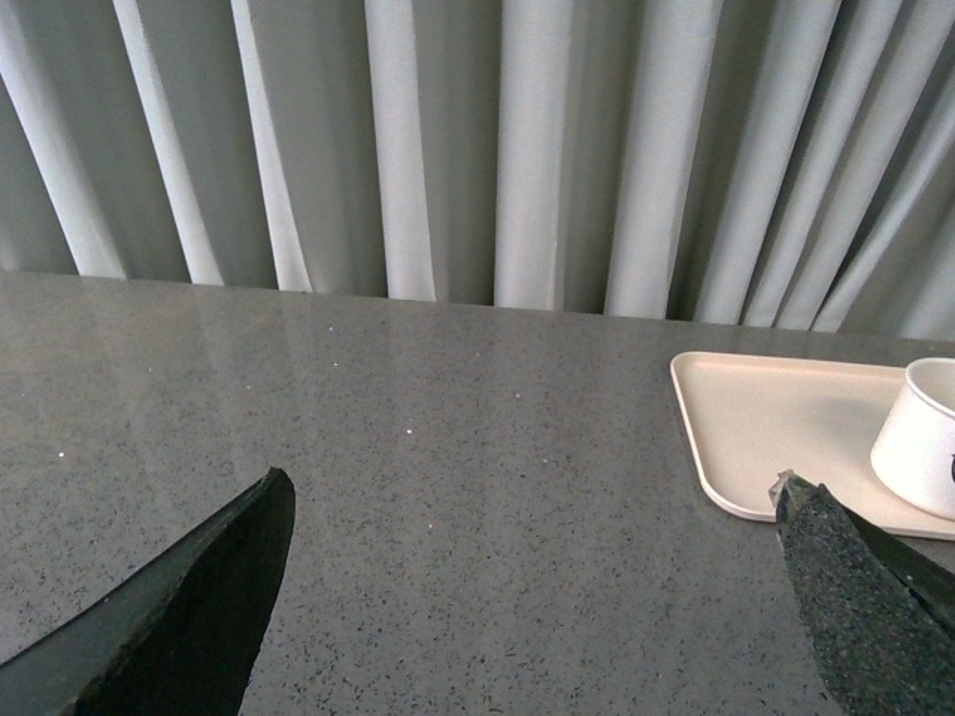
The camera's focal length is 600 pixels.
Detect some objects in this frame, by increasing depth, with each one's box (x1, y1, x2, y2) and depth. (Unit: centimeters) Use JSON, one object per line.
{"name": "white mug", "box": [870, 358, 955, 519], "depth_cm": 41.6}
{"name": "beige tray", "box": [671, 352, 955, 540], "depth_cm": 52.0}
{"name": "gray curtain", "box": [0, 0, 955, 340], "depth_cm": 56.8}

